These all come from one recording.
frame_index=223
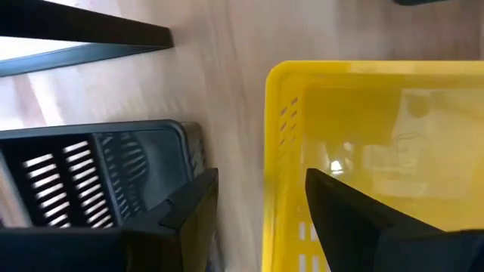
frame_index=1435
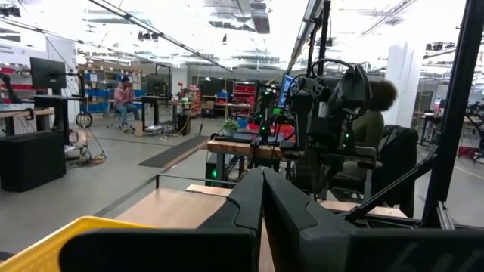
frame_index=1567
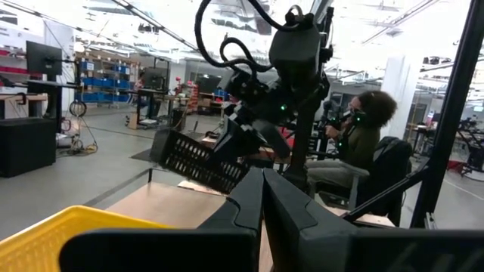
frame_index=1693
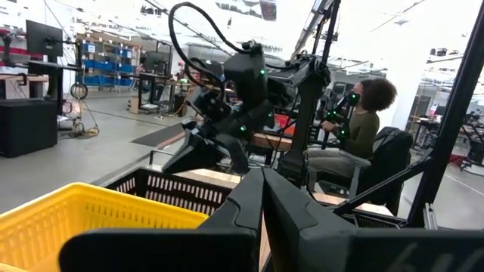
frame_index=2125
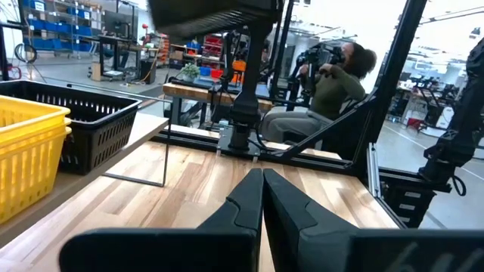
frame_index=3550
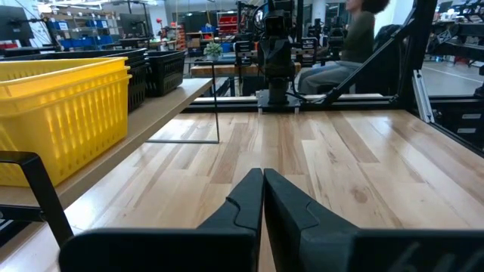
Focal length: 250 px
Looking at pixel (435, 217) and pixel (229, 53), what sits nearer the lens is pixel (435, 217).
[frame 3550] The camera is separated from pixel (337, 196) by 14.6 inches.
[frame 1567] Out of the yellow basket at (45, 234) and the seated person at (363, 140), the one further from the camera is the seated person.
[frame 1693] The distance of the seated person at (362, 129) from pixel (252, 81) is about 70.7 inches.
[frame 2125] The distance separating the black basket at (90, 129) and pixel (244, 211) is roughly 8.5 inches.
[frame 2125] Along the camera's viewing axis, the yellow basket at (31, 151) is 6.7 inches out.
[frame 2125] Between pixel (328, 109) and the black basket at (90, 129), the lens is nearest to the black basket at (90, 129).
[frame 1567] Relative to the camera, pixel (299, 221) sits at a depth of 2.4 inches.
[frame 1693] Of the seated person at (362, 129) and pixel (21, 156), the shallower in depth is the seated person at (362, 129).
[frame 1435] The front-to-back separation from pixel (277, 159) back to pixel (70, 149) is 77.0 inches.
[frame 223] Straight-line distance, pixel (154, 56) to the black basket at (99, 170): 3.8 inches.
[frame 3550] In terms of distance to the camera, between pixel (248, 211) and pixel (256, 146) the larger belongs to pixel (256, 146).
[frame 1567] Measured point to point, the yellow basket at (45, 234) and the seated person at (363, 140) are 78.6 inches apart.
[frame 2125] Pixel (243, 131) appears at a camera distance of 28.4 inches.
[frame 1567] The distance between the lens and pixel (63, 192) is 97.0 inches.
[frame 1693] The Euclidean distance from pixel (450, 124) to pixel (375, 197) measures 10.7 inches.
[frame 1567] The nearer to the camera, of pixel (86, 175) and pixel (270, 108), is pixel (270, 108).
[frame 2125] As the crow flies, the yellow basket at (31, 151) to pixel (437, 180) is 36.6 inches.
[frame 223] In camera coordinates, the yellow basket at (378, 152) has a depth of 5.5 inches.
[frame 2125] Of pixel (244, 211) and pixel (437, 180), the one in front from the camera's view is pixel (244, 211).
